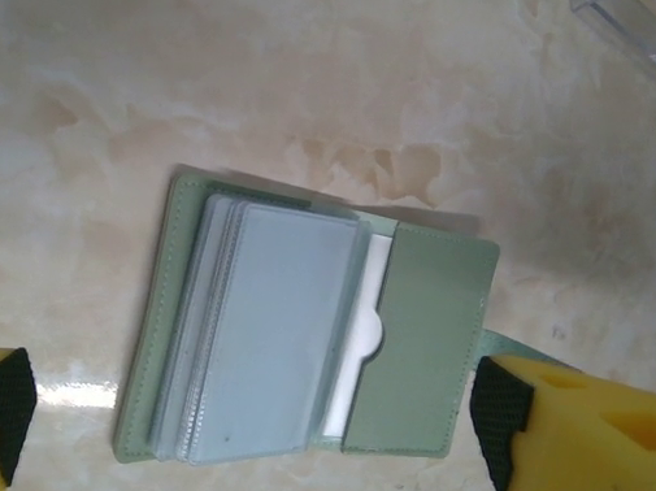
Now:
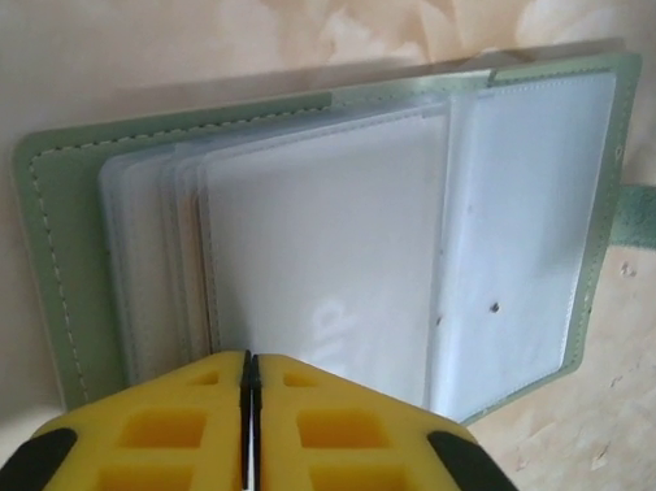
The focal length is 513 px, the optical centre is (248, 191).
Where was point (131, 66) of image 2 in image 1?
[245, 167]
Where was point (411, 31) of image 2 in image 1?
[370, 178]
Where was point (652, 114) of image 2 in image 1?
[509, 257]
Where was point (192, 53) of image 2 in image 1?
[271, 167]
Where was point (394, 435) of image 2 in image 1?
on the gripper
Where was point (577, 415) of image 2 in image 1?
[459, 466]
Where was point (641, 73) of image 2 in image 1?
[500, 229]
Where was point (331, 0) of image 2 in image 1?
[335, 157]
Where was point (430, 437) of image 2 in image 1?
on the gripper
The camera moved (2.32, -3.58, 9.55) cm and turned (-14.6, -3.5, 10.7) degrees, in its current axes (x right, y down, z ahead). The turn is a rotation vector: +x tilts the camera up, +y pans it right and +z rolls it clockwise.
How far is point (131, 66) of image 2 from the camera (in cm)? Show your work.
In image 1: (245, 167)
Lens distortion: small
With the camera's turn undone = (245, 167) rotated by (14.6, 3.5, -10.7) degrees = (260, 30)
Shift in x = 260 − 131 = 129 px
Pixels from centre = 260 − 248 = 12 px
Depth = (focal length × move right − pixels from centre × move ahead) / shift = (513 × 2.32 − 12 × 9.55) / 129 = (1190.16 − 114.6) / 129 = 1075.56 / 129 = 8.3 cm
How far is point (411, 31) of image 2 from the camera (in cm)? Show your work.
In image 1: (370, 178)
Lens distortion: small
With the camera's turn undone = (370, 178) rotated by (14.6, 3.5, -10.7) degrees = (393, 15)
Shift in x = 393 − 411 = -18 px
Pixels from centre = 393 − 248 = 145 px
Depth = (focal length × move right − pixels from centre × move ahead) / shift = (513 × 2.32 − 145 × 9.55) / (-18) = (1190.16 − 1384.75) / (-18) = -194.59 / (-18) = 10.8 cm
